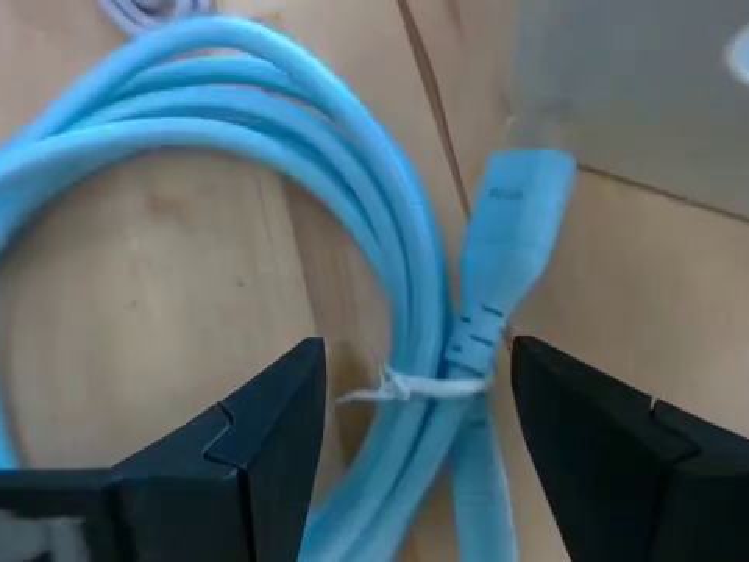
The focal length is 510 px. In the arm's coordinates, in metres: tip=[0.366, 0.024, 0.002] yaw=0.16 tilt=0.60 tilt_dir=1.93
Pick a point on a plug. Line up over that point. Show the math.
Plug: at (511, 211)
Spot straight below the gripper: (434, 364)
Error right in the picture ≈ 0.016 m
Error up in the picture ≈ 0.030 m
Picture right, in the arm's axes = (cos(yaw), sin(yaw)) = (cos(0.16), sin(0.16)) = (0.987, 0.159)
Picture up, in the arm's axes = (-sin(yaw), cos(yaw)) = (-0.159, 0.987)
Move = error right × picture right + error up × picture up = 0.016 × (0.987, 0.159) + 0.030 × (-0.159, 0.987) = (0.011, 0.032) m
New position = tip + move = (0.366, 0.024) + (0.011, 0.032) = (0.377, 0.056) m
Distance to move = √(0.011² + 0.032²) = 0.034 m
Lined up before moving (within 0.02 m)? 0.034 ≥ 0.02, so no
